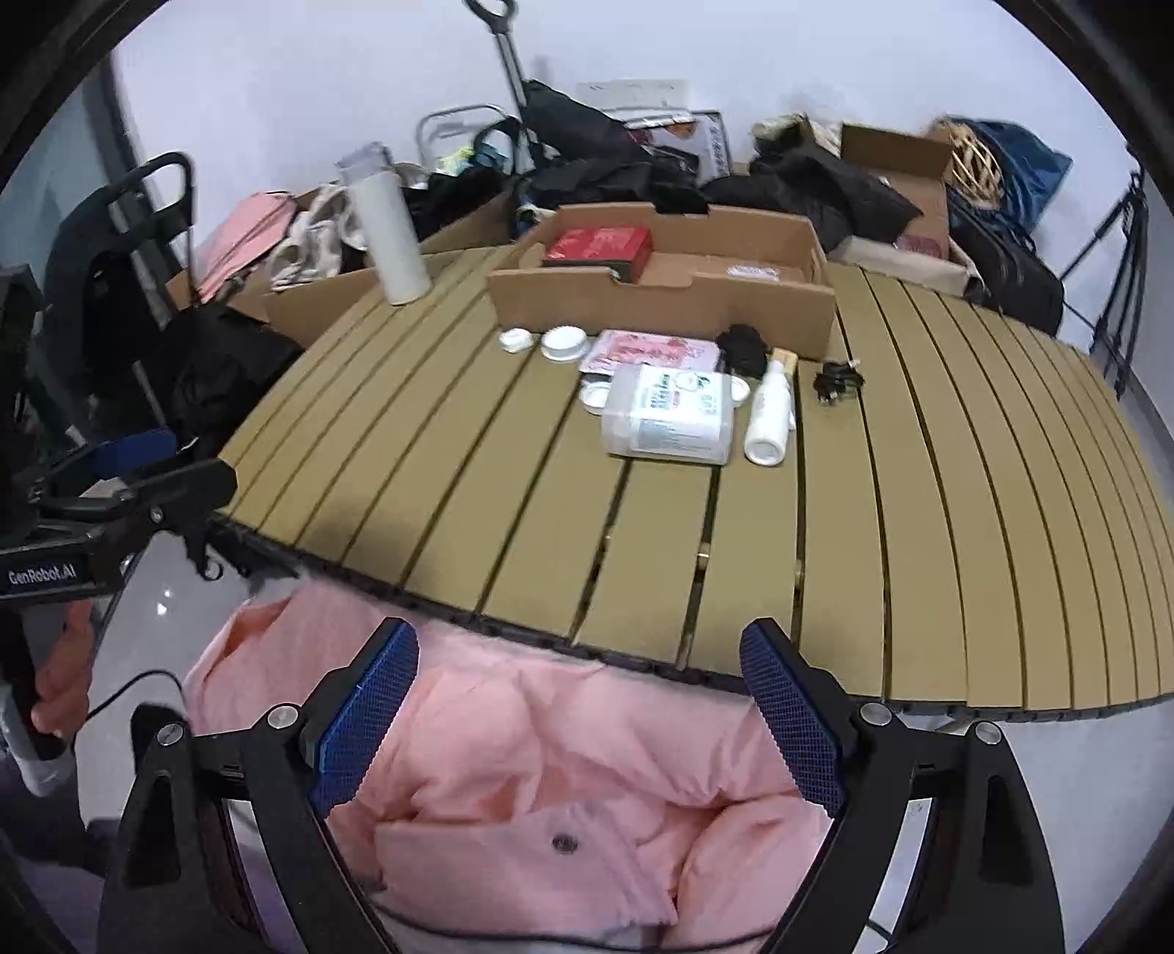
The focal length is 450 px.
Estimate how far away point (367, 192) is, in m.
0.396
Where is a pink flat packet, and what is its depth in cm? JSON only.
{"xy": [649, 349], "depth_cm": 35.4}
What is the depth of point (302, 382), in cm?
45.7
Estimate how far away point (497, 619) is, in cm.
24.9
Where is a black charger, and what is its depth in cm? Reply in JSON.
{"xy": [836, 383], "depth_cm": 30.6}
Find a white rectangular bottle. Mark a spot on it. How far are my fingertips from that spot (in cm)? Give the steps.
Where the fingertips would meet: at (583, 622), depth ≈ 12.9 cm
White rectangular bottle: at (671, 413), depth ≈ 26.9 cm
Ahead = object depth - fingertip depth = 26.9 - 12.9 = 14.0 cm
Right of the fingertips ≈ 5.5 cm
Down from the fingertips ≈ -8.8 cm
Distance = sqrt(ahead^2 + right^2 + down^2) = sqrt(14.0^2 + 5.5^2 + (-8.8)^2) = 17.4 cm
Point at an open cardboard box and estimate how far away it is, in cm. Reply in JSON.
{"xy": [660, 307], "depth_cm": 35.5}
